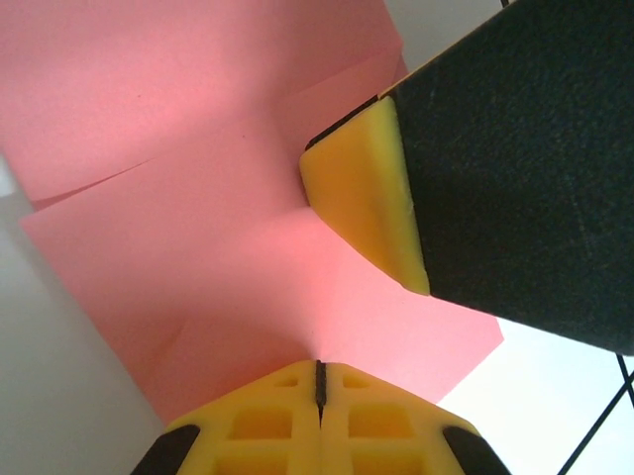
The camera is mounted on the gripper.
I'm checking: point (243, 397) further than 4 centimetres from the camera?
yes

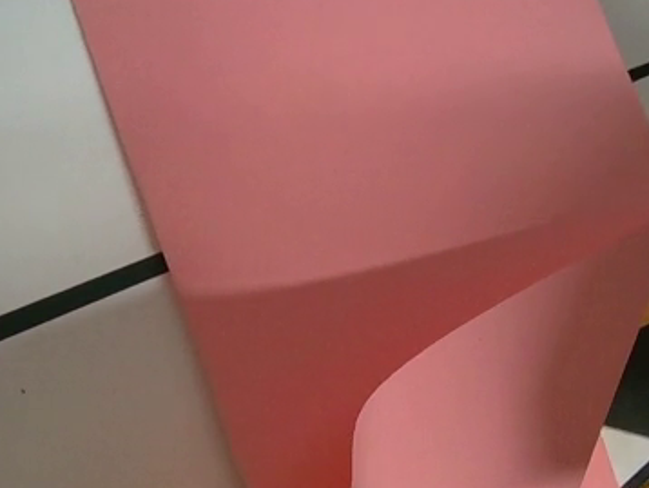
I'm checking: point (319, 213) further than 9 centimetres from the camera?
yes

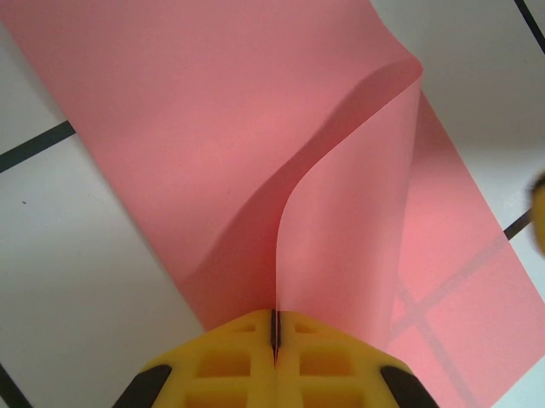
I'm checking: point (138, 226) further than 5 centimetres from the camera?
yes

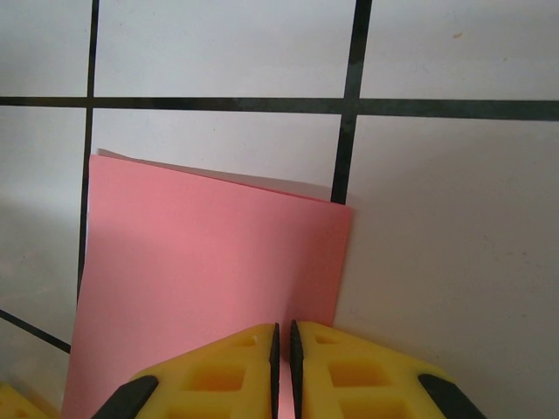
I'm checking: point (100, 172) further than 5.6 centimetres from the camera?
yes

